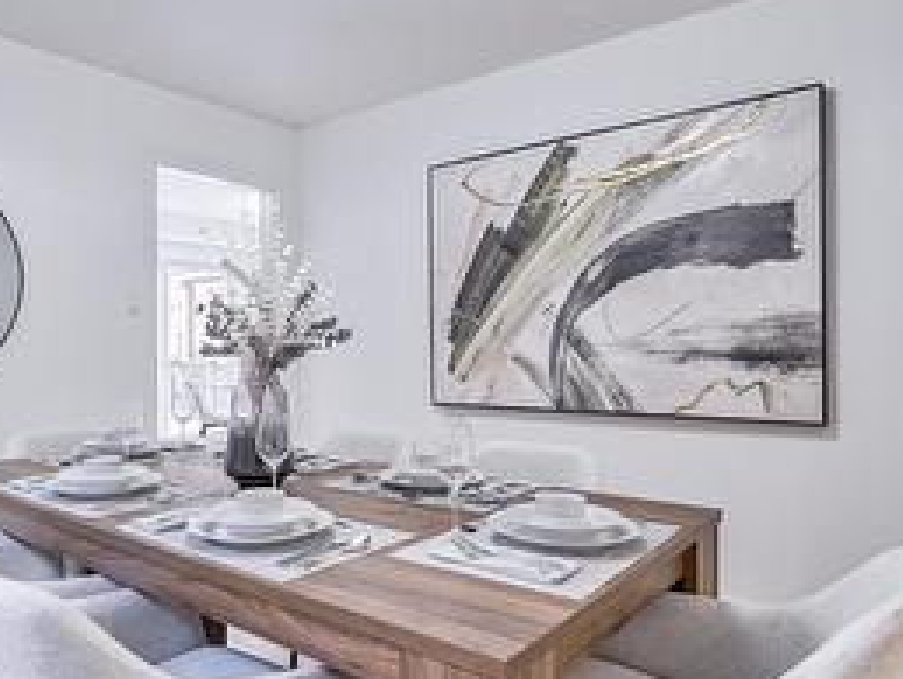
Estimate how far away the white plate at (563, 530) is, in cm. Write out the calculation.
Endpoints: (485, 526), (641, 528)
Physical size ~ 29.5 cm
Apparent size = sqrt((641 - 485)**2 + (528 - 526)**2) = 156 px
Focal length ~ 690 px
Distance from the camera = focal length * physical size / apparent size = 690 * 29.5 / 156 = 130.5 cm
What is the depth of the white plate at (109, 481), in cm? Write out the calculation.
Endpoints: (45, 484), (160, 480)
Physical size ~ 28.6 cm
Apparent size = sqrt((160 - 45)**2 + (484 - 480)**2) = 115 px
Distance from the camera = focal length * physical size / apparent size = 690 * 28.6 / 115 = 171.6 cm
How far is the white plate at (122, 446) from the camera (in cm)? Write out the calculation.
Endpoints: (78, 447), (160, 448)
Physical size ~ 26.5 cm
Apparent size = sqrt((160 - 78)**2 + (448 - 447)**2) = 82 px
Distance from the camera = focal length * physical size / apparent size = 690 * 26.5 / 82 = 223.0 cm
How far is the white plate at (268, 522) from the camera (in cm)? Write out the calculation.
Endpoints: (185, 526), (334, 519)
Physical size ~ 29.2 cm
Apparent size = sqrt((334 - 185)**2 + (526 - 519)**2) = 149 px
Distance from the camera = focal length * physical size / apparent size = 690 * 29.2 / 149 = 135.2 cm
